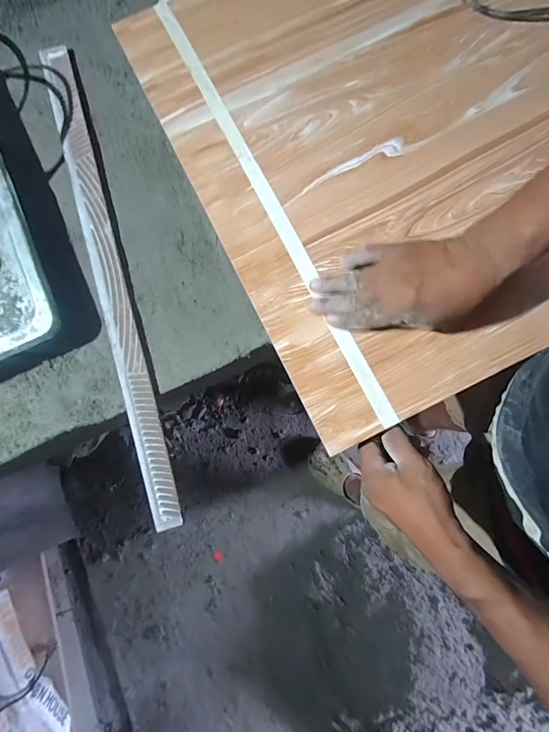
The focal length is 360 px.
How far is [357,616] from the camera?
1.014 metres

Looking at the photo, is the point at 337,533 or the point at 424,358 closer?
the point at 424,358

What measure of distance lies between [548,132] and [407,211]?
0.627 feet

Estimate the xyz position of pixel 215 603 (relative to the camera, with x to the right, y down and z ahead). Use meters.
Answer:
(-0.188, 0.755, 1.157)

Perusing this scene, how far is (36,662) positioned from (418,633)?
1.127 m

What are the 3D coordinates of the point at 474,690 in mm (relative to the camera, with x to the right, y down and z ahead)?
(545, 885, 994)

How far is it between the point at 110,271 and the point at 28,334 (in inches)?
4.20

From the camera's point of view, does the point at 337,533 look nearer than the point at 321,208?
No

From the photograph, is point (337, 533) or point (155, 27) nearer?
point (155, 27)

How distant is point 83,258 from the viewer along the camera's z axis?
41.9 cm

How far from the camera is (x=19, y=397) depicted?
1.296ft

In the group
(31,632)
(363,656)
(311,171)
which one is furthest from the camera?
(31,632)

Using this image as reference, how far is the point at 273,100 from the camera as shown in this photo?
1.447ft

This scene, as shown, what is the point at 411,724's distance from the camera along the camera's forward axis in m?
1.012

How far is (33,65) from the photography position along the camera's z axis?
46.6cm

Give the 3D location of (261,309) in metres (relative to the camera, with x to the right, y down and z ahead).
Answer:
(-0.015, -0.061, 0.395)

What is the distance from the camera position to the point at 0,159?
39.9 centimetres

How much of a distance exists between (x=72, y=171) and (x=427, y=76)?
0.441m

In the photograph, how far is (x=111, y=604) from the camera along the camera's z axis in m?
1.170

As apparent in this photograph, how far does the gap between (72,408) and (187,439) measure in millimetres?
883

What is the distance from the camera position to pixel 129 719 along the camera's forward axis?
1.091 metres

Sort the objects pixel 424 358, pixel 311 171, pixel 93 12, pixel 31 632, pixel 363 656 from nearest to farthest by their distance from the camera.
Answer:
1. pixel 424 358
2. pixel 311 171
3. pixel 93 12
4. pixel 363 656
5. pixel 31 632

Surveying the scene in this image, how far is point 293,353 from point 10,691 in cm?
134.0
